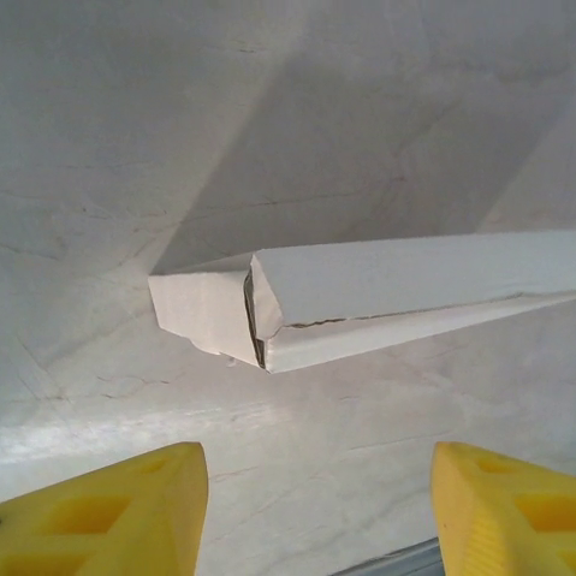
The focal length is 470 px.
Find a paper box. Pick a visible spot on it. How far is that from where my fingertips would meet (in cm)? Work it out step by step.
Where the fingertips would meet: at (319, 467), depth ≈ 9.3 cm
Paper box: at (283, 308), depth ≈ 12.6 cm
Forward = object depth - fingertip depth = 12.6 - 9.3 = 3.3 cm
Right of the fingertips ≈ -0.9 cm
Down from the fingertips ≈ -3.0 cm
Total distance = √(forward² + right² + down²) = √(3.3² + (-0.9)² + (-3.0)²) = 4.5 cm
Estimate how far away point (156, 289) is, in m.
0.233
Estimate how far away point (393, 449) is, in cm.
34.7
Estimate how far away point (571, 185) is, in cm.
41.1
